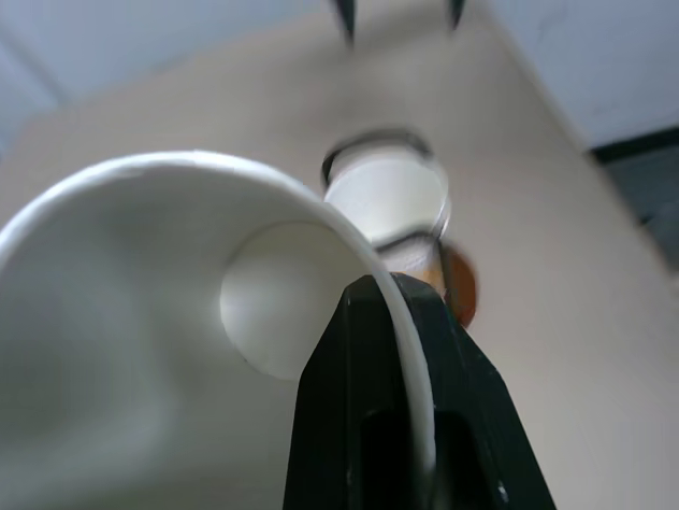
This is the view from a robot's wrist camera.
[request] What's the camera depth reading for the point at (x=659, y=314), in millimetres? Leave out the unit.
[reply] 266
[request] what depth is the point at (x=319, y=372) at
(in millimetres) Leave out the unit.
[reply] 61
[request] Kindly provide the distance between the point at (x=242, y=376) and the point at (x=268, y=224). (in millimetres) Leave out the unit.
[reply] 47
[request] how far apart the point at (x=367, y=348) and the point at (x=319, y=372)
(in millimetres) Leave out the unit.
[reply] 8
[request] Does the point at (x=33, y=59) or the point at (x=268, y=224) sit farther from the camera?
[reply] point at (x=33, y=59)
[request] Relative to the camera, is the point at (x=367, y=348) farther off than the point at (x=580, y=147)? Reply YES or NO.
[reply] NO.
